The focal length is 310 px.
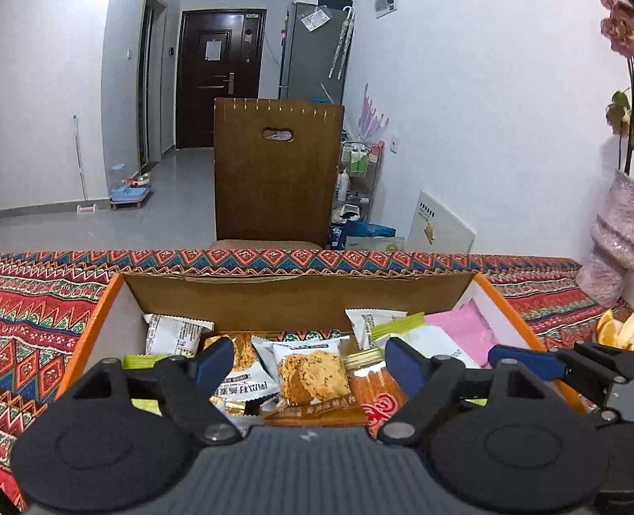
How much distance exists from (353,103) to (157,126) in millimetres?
2488

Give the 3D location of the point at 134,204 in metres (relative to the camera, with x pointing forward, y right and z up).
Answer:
(2.225, -1.519, 0.457)

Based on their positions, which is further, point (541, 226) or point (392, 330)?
point (541, 226)

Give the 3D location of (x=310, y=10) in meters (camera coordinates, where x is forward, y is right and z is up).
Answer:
(2.013, -0.046, 2.140)

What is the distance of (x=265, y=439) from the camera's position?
2.16 inches

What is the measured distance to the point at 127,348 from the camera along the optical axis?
18.8cm

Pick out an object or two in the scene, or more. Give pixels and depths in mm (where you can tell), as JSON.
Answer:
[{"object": "white wrapper", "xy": [175, 334], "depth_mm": 209}, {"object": "dark door", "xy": [218, 76], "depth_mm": 3595}, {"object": "tabletop", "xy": [33, 314]}, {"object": "open cardboard box", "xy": [296, 300], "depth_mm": 250}, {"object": "crumbly golden cake", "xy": [313, 373], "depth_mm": 179}]

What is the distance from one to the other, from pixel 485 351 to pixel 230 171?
2.736ft

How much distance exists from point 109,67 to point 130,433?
277.4 cm

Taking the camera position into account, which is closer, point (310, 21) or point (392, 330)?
point (392, 330)

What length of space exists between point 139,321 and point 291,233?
792 mm

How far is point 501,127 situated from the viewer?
806mm

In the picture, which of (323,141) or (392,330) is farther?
(323,141)

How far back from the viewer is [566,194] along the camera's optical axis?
1.932 ft

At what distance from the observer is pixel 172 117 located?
12.039 feet

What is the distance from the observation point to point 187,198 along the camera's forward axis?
7.935ft

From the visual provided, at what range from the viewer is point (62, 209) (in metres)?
1.99

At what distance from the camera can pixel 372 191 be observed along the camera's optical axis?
1893 millimetres
